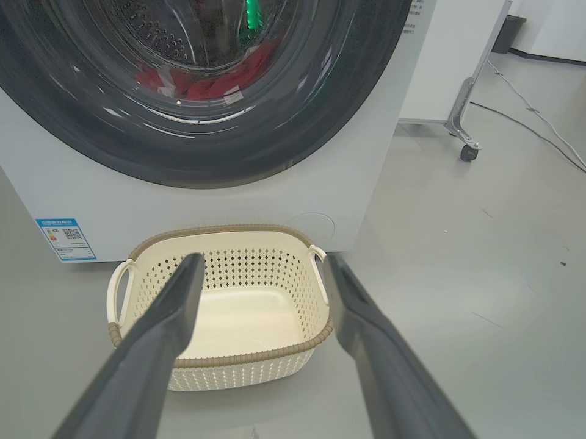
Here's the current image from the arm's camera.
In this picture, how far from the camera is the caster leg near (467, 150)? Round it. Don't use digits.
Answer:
One hundred nine centimetres.
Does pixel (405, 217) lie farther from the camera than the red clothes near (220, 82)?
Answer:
Yep.
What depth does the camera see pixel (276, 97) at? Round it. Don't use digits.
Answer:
Forty centimetres.
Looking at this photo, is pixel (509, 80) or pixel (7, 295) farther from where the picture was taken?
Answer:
Pixel (509, 80).
